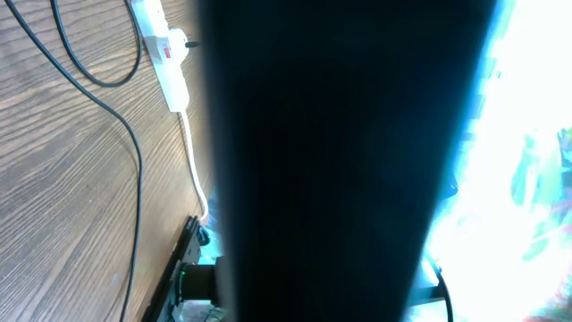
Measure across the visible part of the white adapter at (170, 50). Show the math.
Actual size ≈ 6.0 cm
Edges: (151, 58), (184, 46)
Apparent size = √((184 - 151)² + (58 - 46)²) = 35 px
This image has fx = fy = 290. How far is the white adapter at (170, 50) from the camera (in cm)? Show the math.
Distance = focal length × actual size / apparent size = 290 × 6.0 / 35 = 49.7 cm
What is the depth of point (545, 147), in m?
1.022
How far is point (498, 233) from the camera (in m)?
1.169
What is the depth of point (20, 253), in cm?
26.5
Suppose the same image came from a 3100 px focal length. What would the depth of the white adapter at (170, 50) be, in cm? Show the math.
Distance = focal length × actual size / apparent size = 3100 × 6.0 / 35 = 531.4 cm
